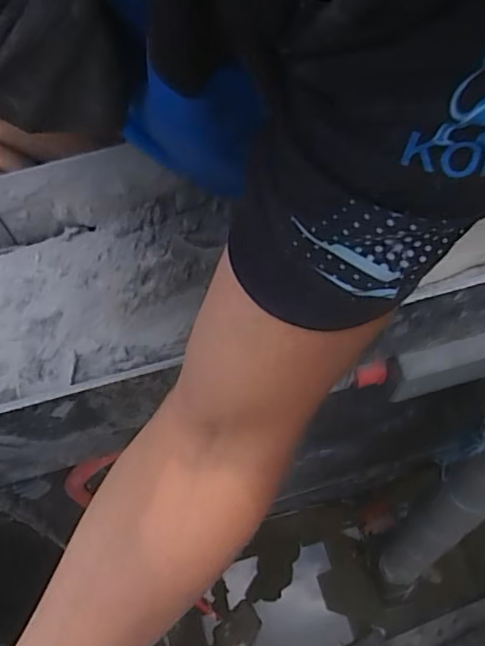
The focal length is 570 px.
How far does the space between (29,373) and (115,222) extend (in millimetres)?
159

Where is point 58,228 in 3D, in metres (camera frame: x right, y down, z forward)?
(-0.167, -0.082, 0.551)

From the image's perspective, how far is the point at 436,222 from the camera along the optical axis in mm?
209

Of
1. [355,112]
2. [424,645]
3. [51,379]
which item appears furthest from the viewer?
[424,645]

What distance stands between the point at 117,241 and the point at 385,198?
0.37 m

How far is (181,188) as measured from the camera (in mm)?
540

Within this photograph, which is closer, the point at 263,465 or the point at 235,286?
the point at 235,286

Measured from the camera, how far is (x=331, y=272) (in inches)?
8.89

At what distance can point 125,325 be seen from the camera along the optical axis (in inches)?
19.42

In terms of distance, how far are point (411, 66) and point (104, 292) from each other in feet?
1.26

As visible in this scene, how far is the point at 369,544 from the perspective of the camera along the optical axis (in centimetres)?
130.4

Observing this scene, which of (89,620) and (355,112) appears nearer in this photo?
(355,112)

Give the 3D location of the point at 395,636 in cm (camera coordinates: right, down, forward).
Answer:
(35.5, 72.7, 122.3)

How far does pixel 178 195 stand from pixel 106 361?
0.547 ft

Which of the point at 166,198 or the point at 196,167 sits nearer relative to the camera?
the point at 196,167

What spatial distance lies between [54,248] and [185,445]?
1.033 feet

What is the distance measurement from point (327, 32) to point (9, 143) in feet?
1.57

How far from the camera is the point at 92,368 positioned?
481 millimetres

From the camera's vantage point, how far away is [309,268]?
0.22 m

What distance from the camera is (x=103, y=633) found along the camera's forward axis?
27.3cm

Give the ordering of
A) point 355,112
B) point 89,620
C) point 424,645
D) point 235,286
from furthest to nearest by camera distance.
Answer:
1. point 424,645
2. point 89,620
3. point 235,286
4. point 355,112

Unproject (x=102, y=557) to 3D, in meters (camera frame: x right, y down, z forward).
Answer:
(-0.073, 0.123, 0.285)

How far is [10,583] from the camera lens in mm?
723
